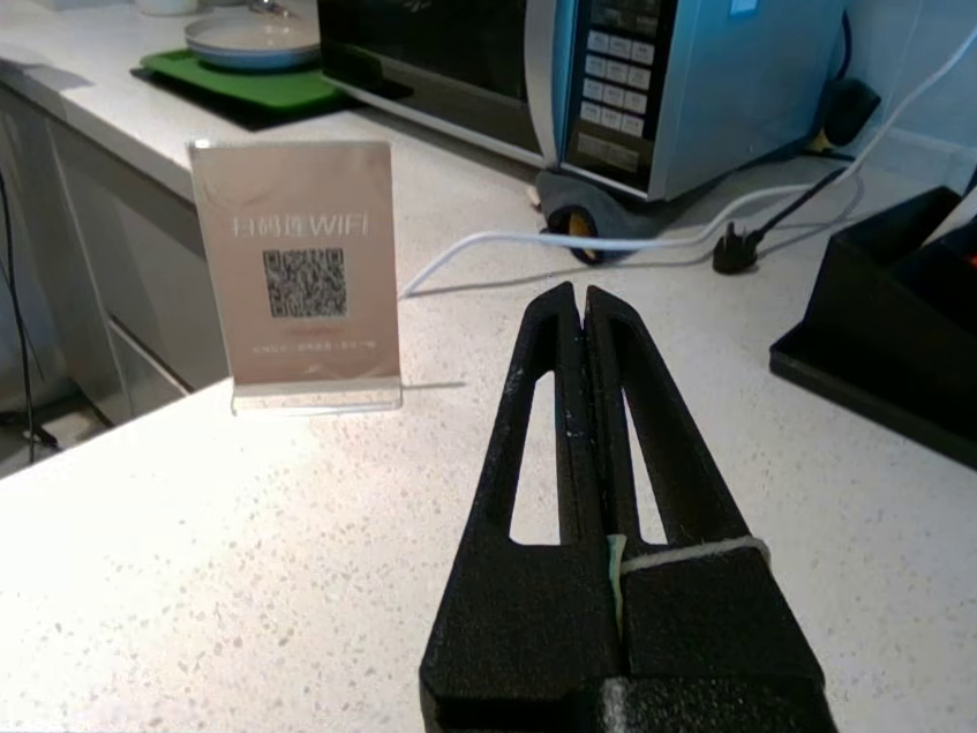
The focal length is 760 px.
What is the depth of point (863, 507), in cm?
41.0
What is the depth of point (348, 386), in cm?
45.9
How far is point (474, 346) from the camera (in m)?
0.512
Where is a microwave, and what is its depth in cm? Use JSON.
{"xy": [614, 51], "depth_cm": 60.7}
